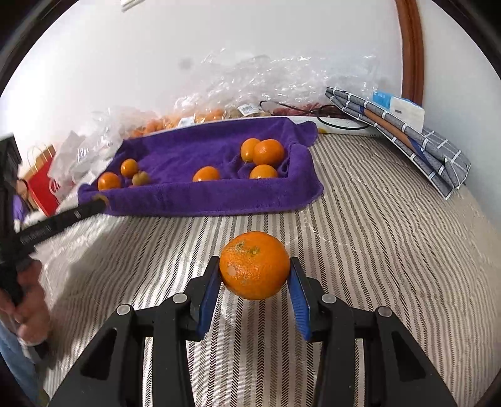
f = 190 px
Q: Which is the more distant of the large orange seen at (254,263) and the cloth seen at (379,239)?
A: the cloth
